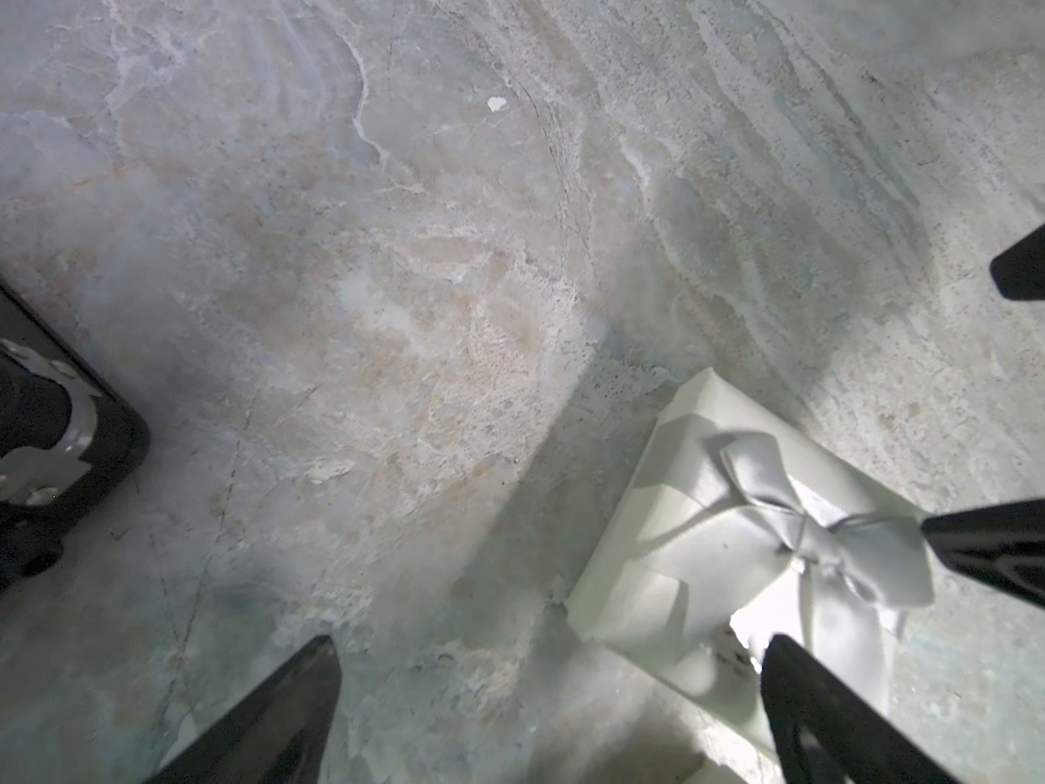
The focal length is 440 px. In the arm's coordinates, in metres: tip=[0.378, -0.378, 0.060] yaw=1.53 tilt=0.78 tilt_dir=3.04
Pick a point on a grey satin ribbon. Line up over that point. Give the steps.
Grey satin ribbon: at (865, 559)
Going straight down, the gripper lands at: (541, 615)
Error right in the image ≈ 0.074 m
Error up in the image ≈ 0.017 m
Image right, in the arm's axes = (cos(yaw), sin(yaw)) = (cos(1.53), sin(1.53)) = (0.041, 0.999)
Image up, in the arm's axes = (-sin(yaw), cos(yaw)) = (-0.999, 0.041)
Move = error right × image right + error up × image up = 0.074 × (0.041, 0.999) + 0.017 × (-0.999, 0.041) = (-0.014, 0.075) m
Target = tip + move = (0.378, -0.378) + (-0.014, 0.075) = (0.364, -0.303) m
Distance to move = √((-0.014)² + 0.075²) = 0.076 m
Already lined up (within 0.02 m)? 0.076 ≥ 0.02, so no
